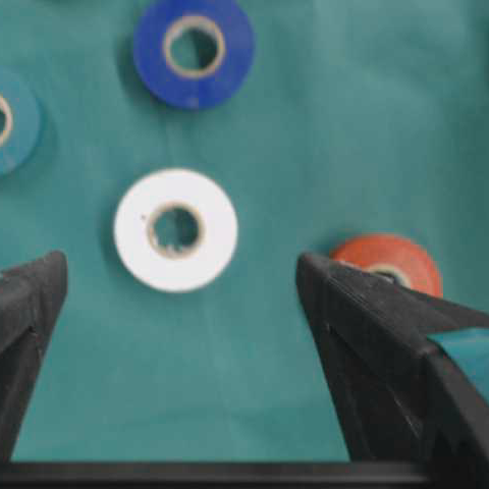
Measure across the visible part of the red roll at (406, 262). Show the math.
Actual size ≈ 6.4 cm
Opposite edges: (346, 240), (441, 275)
Apparent size = sqrt((441 - 346)^2 + (275 - 240)^2) = 101 px
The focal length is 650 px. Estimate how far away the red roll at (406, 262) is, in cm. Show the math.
Depth = focal length * actual size / apparent size = 650 * 6.4 / 101 = 41.2 cm
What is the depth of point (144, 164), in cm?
42.6
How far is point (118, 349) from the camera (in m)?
0.434
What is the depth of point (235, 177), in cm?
42.8
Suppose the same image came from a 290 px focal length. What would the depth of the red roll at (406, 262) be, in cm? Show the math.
Depth = focal length * actual size / apparent size = 290 * 6.4 / 101 = 18.4 cm
